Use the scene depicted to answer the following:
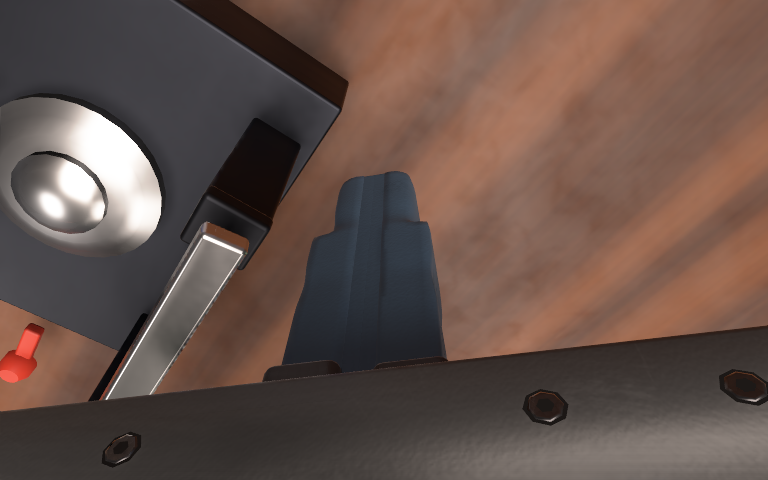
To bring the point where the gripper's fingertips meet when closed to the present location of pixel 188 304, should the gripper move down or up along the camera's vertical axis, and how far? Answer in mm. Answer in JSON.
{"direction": "down", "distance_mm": 32}

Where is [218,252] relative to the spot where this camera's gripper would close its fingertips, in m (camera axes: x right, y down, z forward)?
(-0.051, 0.014, 0.011)

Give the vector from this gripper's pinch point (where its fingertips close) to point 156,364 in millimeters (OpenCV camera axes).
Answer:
(-83, 56, 40)

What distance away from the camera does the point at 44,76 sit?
0.242 meters

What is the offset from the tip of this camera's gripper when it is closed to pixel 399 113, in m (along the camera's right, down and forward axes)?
(0.009, -0.060, 0.141)

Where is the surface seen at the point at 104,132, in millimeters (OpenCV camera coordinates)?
(-131, -50, 246)

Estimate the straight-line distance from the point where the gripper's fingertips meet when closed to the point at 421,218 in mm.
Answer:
180

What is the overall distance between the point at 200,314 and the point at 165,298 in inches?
0.50

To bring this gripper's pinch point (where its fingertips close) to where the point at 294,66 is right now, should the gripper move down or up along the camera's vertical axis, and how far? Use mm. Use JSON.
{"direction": "up", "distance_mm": 72}

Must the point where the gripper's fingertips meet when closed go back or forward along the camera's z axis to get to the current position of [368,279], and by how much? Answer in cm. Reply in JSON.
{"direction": "back", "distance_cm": 4.6}

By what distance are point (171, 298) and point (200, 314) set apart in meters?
0.011

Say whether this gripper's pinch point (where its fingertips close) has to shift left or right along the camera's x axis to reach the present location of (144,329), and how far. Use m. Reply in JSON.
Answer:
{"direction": "left", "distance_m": 0.082}

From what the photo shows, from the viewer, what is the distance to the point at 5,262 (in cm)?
30.1

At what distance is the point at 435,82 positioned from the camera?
0.284m

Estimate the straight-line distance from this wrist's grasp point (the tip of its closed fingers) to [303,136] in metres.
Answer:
0.116

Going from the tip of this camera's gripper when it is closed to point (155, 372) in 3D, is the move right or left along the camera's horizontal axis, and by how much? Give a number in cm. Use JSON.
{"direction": "left", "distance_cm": 8.4}

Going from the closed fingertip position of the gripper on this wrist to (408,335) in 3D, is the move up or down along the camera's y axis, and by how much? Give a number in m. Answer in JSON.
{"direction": "down", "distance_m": 0.027}

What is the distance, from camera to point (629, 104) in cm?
28.8

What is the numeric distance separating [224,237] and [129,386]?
0.081 meters

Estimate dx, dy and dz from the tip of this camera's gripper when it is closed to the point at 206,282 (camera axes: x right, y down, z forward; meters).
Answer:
(-0.057, 0.024, 0.018)
